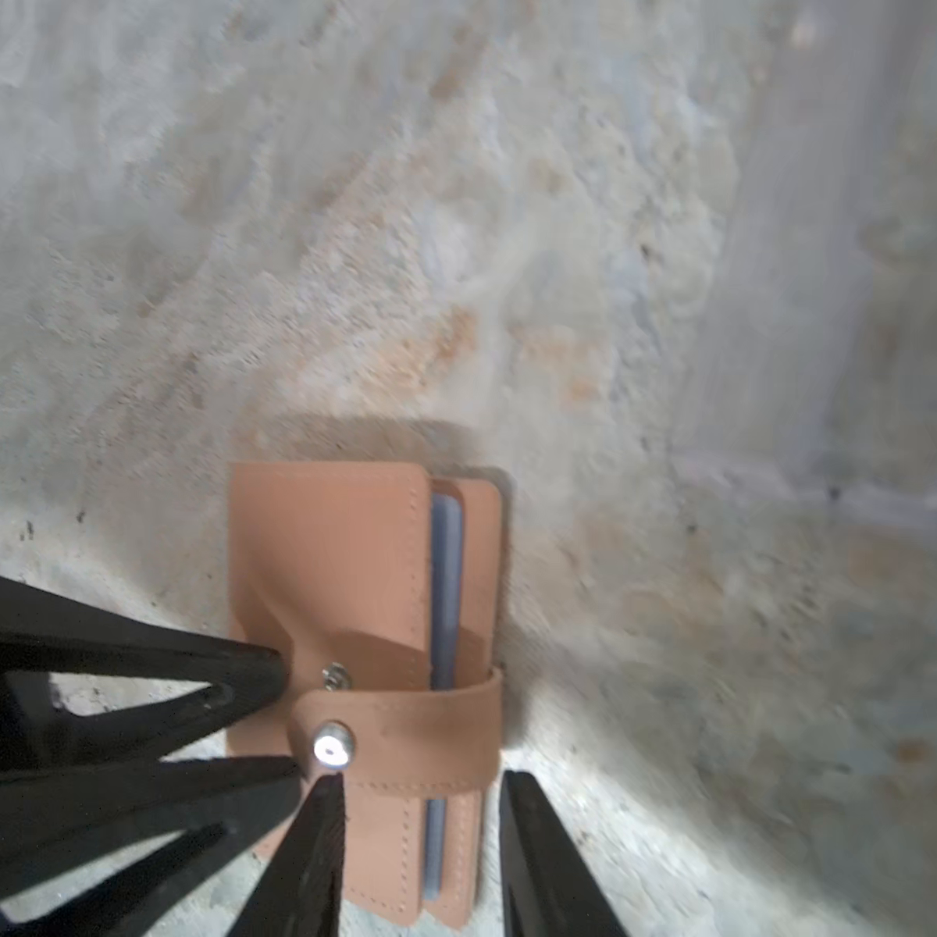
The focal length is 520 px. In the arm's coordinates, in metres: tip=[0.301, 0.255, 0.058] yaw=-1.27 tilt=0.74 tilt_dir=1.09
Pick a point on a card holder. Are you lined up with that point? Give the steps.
Card holder: pixel (331, 525)
Going straight down, the gripper lands at: (472, 759)
Gap right in the picture ≈ -0.038 m
Gap up in the picture ≈ 0.046 m
Picture right, in the arm's axes = (cos(yaw), sin(yaw)) = (cos(-1.27), sin(-1.27)) = (0.296, -0.955)
Picture up, in the arm's axes = (-sin(yaw), cos(yaw)) = (0.955, 0.296)
Move = gap right × picture right + gap up × picture up = -0.038 × (0.296, -0.955) + 0.046 × (0.955, 0.296) = (0.033, 0.050) m
Target = tip + move = (0.301, 0.255) + (0.033, 0.050) = (0.334, 0.305) m
Length of the move = √(0.033² + 0.050²) = 0.060 m
Lined up (within 0.02 m)? 0.060 ≥ 0.02, so no
